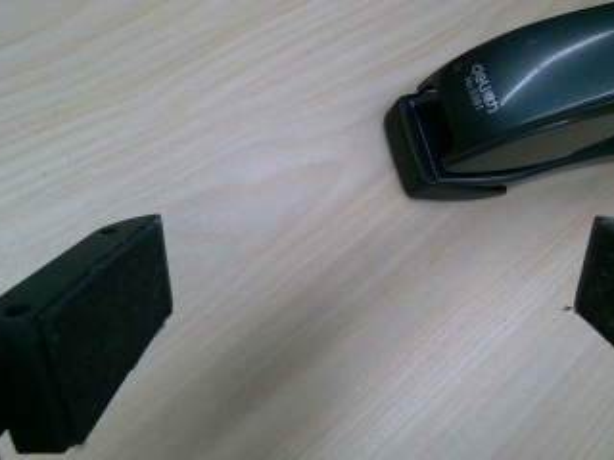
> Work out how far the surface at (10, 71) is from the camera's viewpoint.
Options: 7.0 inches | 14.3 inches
7.0 inches
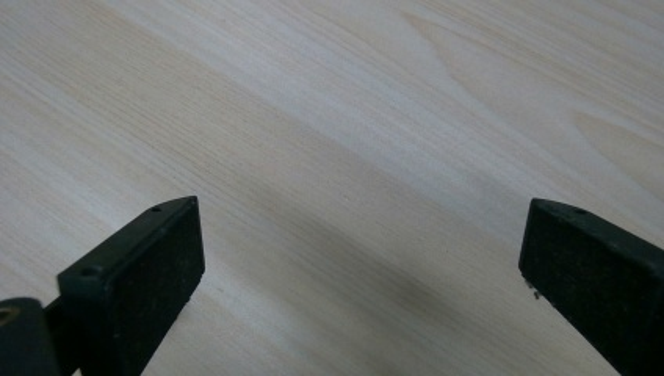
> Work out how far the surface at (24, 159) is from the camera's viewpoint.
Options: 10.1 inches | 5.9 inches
5.9 inches
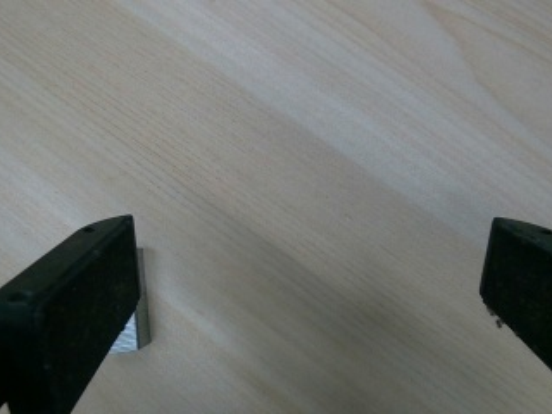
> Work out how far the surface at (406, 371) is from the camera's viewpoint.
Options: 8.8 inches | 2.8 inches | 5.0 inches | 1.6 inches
5.0 inches
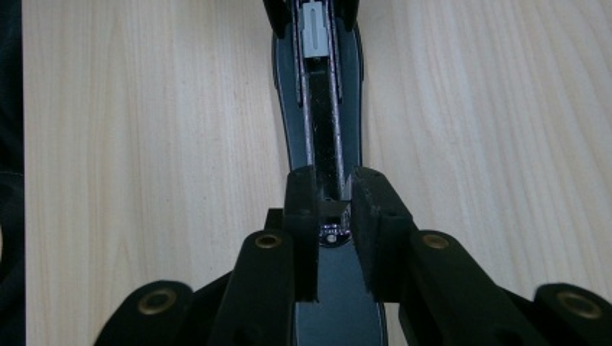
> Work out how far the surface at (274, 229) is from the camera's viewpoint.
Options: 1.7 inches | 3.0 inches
3.0 inches
